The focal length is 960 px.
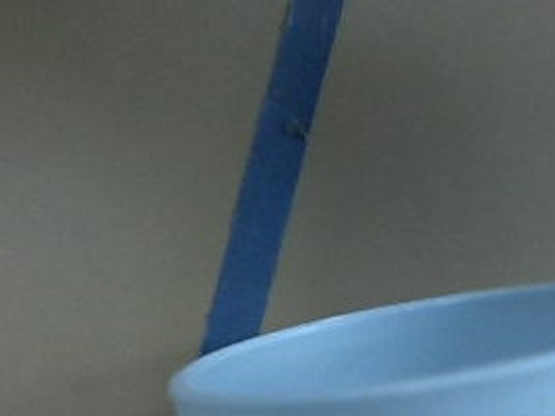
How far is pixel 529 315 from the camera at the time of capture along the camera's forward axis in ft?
0.606

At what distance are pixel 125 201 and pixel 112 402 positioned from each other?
0.127ft

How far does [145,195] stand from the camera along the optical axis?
0.192 meters

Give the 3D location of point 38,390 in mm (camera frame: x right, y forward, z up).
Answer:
(-45, 189, -35)

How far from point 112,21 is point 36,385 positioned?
0.072 m

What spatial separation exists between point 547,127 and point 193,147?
0.071 m

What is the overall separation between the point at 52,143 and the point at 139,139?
0.016 m

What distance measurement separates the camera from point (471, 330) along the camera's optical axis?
18.5 cm

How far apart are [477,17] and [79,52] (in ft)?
0.260

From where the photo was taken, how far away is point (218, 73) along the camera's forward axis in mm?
195

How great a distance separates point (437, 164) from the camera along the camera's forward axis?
0.631 ft

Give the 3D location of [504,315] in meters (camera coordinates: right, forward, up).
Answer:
(0.044, 0.185, -0.021)

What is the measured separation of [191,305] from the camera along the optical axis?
19.0cm

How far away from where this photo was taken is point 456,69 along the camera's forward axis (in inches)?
7.65

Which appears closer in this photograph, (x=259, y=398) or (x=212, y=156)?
(x=259, y=398)

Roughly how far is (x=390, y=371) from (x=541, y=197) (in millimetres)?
47

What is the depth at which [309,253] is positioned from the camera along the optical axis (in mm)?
191

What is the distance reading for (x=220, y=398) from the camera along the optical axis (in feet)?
0.527

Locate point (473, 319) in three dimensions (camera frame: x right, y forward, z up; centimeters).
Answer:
(3.8, 18.5, -2.2)

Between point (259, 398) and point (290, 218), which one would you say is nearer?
point (259, 398)
